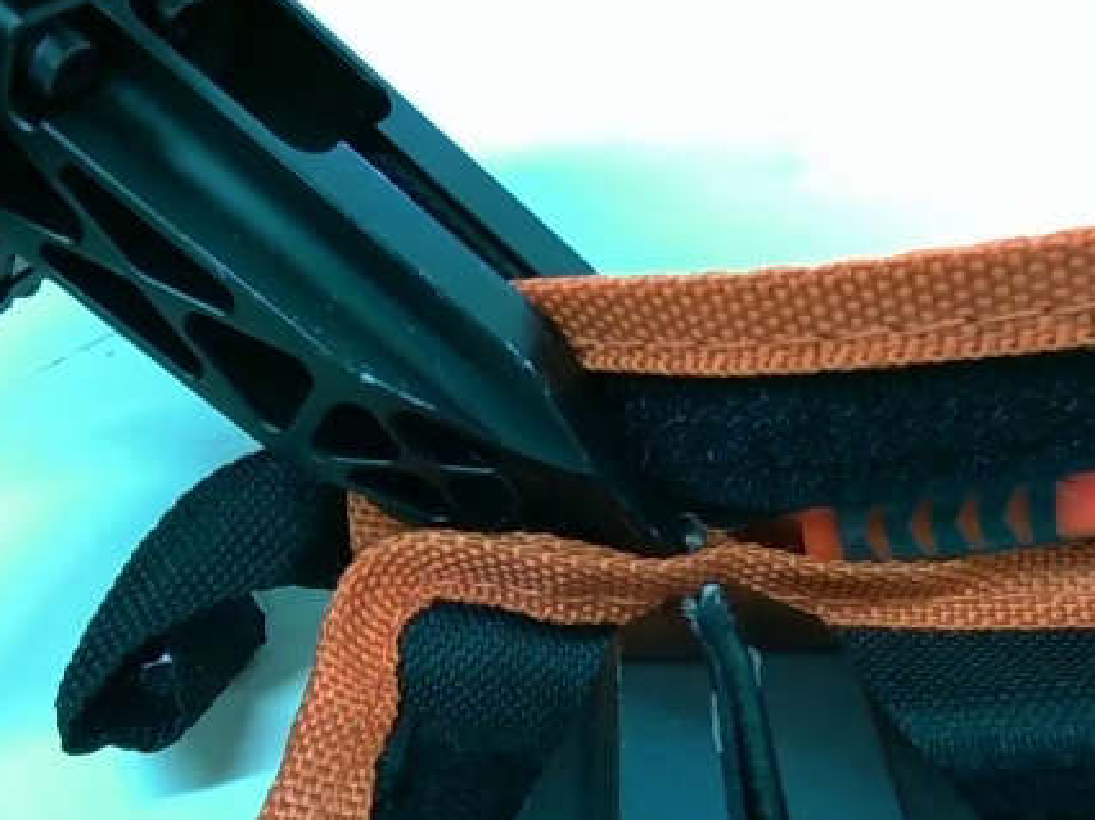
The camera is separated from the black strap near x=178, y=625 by 4 inches.
